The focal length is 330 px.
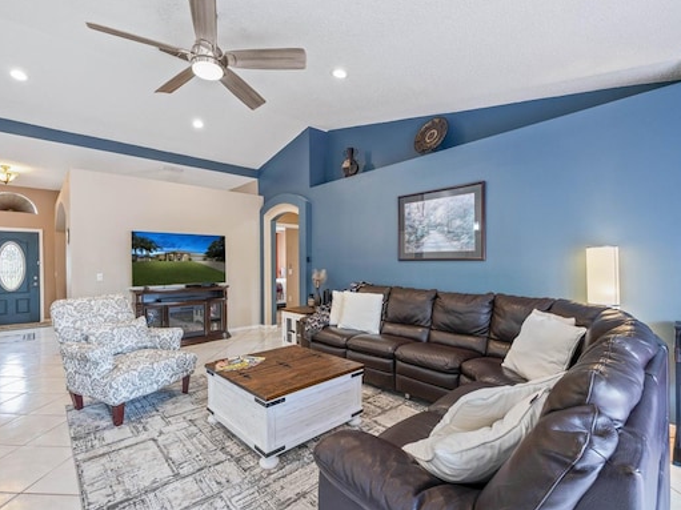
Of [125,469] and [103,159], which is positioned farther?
[103,159]

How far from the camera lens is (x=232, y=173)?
6435 mm

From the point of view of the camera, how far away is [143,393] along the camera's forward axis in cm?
261

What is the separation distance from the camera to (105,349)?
2.55 meters

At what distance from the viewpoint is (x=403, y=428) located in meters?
1.71

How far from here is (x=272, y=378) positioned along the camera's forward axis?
228 centimetres

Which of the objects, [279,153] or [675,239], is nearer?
[675,239]

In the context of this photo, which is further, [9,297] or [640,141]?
[9,297]

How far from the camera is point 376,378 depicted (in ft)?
10.5

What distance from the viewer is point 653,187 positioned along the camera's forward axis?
2.67 meters

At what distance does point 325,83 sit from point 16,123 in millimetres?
4162

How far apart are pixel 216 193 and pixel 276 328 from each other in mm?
2831

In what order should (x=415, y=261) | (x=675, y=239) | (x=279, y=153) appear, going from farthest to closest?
(x=279, y=153), (x=415, y=261), (x=675, y=239)

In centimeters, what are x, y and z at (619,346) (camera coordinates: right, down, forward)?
(88, 29, 105)

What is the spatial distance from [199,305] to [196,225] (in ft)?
4.81

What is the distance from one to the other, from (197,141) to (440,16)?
4.24 m

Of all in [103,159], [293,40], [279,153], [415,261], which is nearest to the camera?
[293,40]

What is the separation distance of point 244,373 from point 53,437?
1505mm

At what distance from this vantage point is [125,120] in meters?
4.59

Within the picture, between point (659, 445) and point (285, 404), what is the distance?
5.86 ft

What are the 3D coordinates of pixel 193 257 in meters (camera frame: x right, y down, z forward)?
(-2.53, 0.06, 5.51)

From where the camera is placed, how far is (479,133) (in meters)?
4.01

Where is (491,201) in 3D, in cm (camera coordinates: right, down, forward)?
(160, -56, 357)
